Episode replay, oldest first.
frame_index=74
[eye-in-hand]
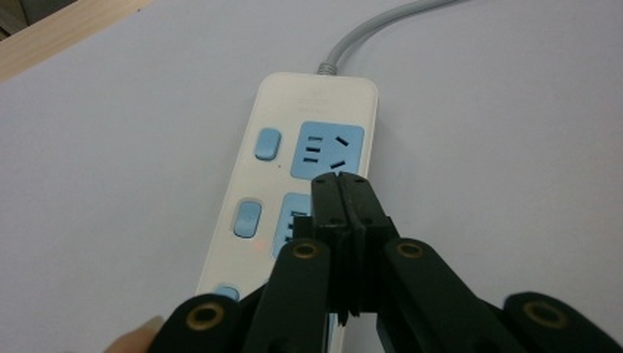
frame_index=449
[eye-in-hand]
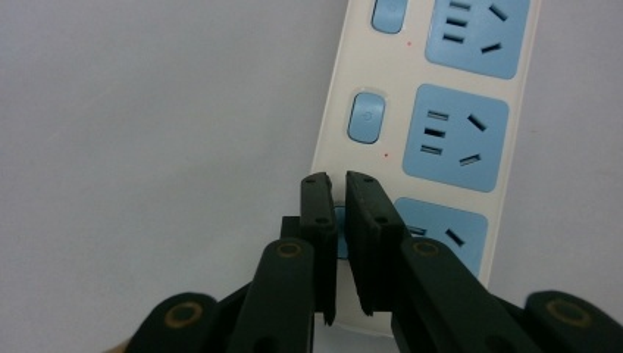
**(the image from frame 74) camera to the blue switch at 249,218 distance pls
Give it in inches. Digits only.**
6.3

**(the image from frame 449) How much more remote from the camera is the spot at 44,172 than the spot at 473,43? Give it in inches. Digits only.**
1.1

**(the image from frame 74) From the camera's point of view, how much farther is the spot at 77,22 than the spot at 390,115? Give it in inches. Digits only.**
4.7

